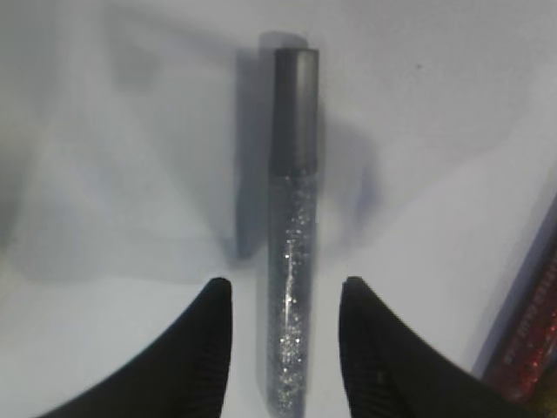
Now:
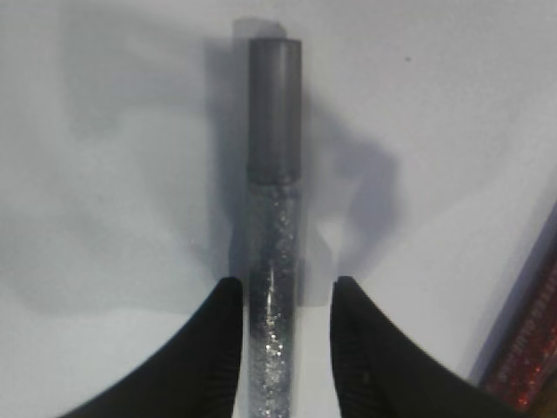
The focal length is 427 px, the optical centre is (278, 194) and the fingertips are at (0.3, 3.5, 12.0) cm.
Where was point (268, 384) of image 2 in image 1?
[283, 360]
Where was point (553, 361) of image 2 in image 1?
[554, 344]
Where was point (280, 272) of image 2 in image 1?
[296, 256]
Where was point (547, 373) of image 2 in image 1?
[550, 355]
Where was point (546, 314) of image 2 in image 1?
[548, 300]
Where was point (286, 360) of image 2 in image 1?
[301, 339]
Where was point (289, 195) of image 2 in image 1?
[305, 186]
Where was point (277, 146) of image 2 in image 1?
[295, 144]
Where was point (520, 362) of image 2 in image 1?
[524, 345]
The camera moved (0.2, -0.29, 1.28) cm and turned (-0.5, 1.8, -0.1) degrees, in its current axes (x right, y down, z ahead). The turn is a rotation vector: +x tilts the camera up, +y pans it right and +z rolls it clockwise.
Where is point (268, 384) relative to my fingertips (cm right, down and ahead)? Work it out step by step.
In image 1: (283, 360)
Lens distortion: small
Without the rotation = (283, 360) rotated by (0.5, -1.8, 0.1) degrees = (269, 356)
Shift in y = 356 − 384 = -28 px
Pixels from centre = 356 − 194 = 162 px
Depth = (focal length × move down − pixels from centre × move ahead) / shift = (427 × (-0.29) − 162 × 1.28) / (-28) = (-123.83 − 207.36) / (-28) = -331.19 / (-28) = 11.8 cm
Right of the camera = (x − centre x) × depth / focal length = (268 − 278) × 11.8 / 427 = -0.3 cm
Down from the camera = (y − centre y) × depth / focal length = (384 − 194) × 11.8 / 427 = 5.3 cm
From the fingertips = (right, down, depth) − fingertips = (-0.3, 5.3, 11.8) − (0.3, 3.5, 12.0) = (-0.6, 1.8, -0.2) cm
Between the fingers? maybe
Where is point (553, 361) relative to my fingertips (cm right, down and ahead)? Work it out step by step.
In image 1: (554, 344)
Lens distortion: small
Without the rotation = (554, 344) rotated by (0.5, -1.8, 0.1) degrees = (534, 337)
Shift in y = 337 − 361 = -24 px
Pixels from centre = 337 − 194 = 143 px
Depth = (focal length × move down − pixels from centre × move ahead) / shift = (427 × (-0.29) − 143 × 1.28) / (-24) = (-123.83 − 183.04) / (-24) = -306.87 / (-24) = 12.8 cm
Right of the camera = (x − centre x) × depth / focal length = (553 − 278) × 12.8 / 427 = 8.2 cm
Down from the camera = (y − centre y) × depth / focal length = (361 − 194) × 12.8 / 427 = 5.0 cm
From the fingertips = (right, down, depth) − fingertips = (8.2, 5.0, 12.8) − (0.3, 3.5, 12.0) = (7.9, 1.5, 0.8) cm
Between the fingers? no
